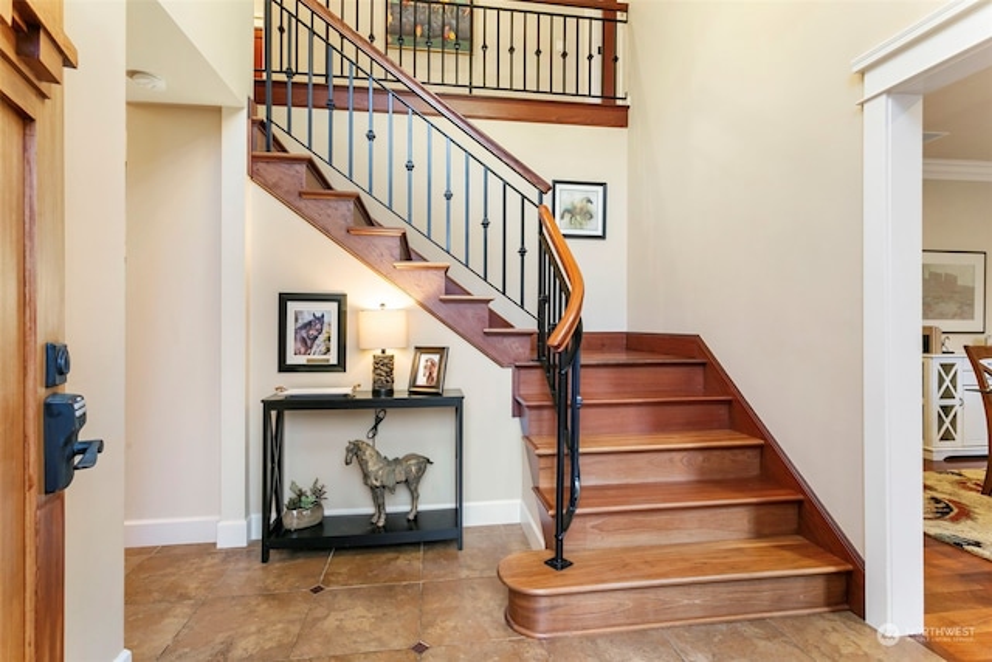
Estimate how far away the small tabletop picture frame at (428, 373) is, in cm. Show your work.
Endpoints: (428, 346), (428, 394)
True size ≈ 26.9 cm
Size in pixels = 394 - 346 = 48 px
Focal length ≈ 490 px
Distance from the camera = focal length · true size / size in pixels = 490 · 26.9 / 48 = 274.6 cm
